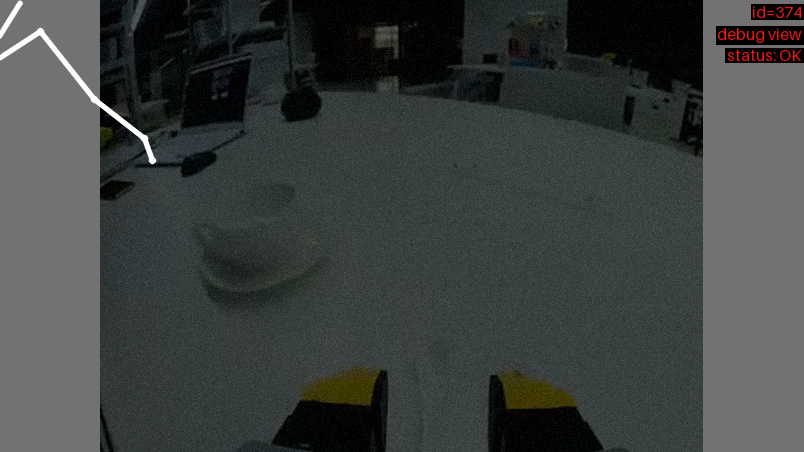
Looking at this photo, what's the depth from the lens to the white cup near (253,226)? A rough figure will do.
Roughly 0.26 meters from the viewpoint.
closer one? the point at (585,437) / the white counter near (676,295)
The nearer one is the point at (585,437).
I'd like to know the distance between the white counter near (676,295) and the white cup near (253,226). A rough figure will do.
Around 0.42 meters, point to point.
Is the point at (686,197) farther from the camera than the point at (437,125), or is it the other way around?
It's the point at (437,125).
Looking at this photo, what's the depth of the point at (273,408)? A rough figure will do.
0.19 meters or so.
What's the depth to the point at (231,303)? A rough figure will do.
Its depth is about 0.28 meters.
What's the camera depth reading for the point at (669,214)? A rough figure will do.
0.38 meters from the camera.
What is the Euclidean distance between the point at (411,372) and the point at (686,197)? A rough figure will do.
That's roughly 0.57 meters.
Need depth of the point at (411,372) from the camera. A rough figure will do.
Somewhere near 0.22 meters.
